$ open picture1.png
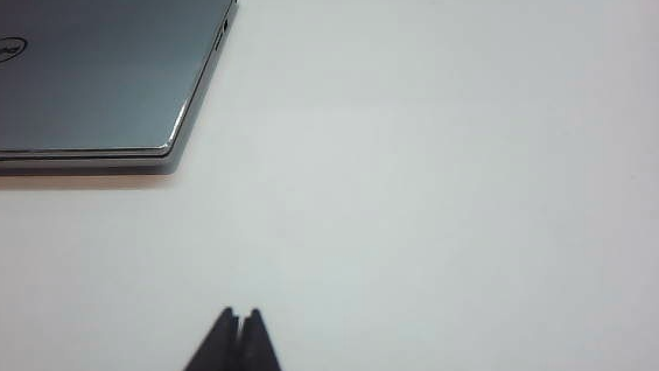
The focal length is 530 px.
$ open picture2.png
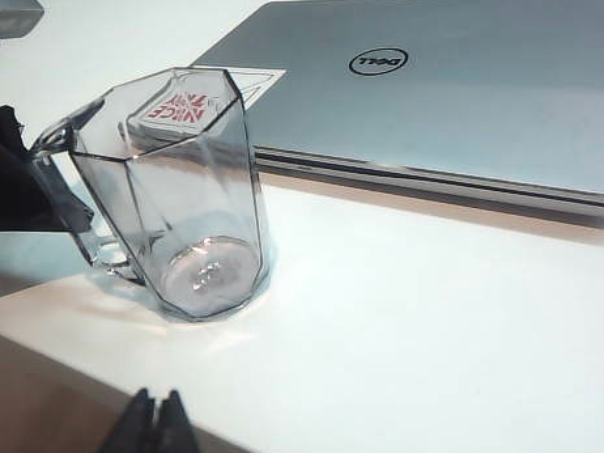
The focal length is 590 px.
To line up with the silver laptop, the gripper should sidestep right.
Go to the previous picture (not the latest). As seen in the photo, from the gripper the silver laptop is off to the left.
